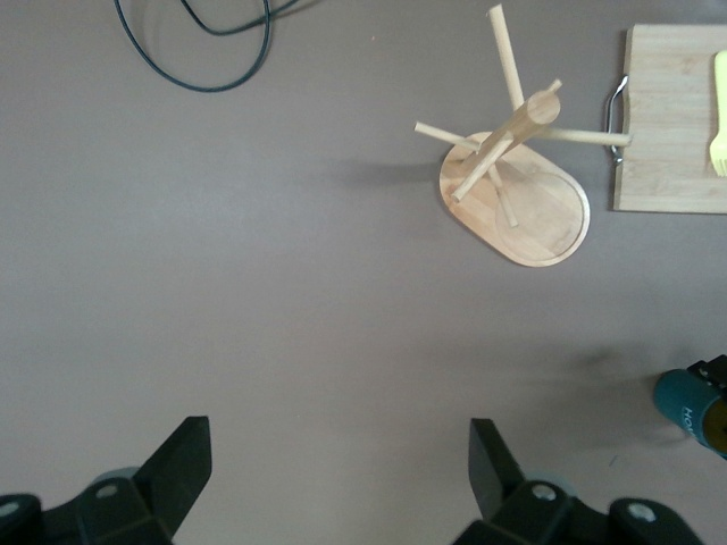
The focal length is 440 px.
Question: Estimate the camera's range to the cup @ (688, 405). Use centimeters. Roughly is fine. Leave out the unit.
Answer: 55

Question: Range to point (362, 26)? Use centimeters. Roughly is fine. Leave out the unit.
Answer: 60

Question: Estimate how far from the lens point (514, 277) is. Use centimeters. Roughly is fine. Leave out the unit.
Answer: 62

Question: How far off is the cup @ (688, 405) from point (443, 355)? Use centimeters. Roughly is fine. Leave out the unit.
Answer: 31

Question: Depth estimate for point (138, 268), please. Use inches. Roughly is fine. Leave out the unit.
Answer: 25

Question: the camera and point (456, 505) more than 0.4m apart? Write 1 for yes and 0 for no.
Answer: 1

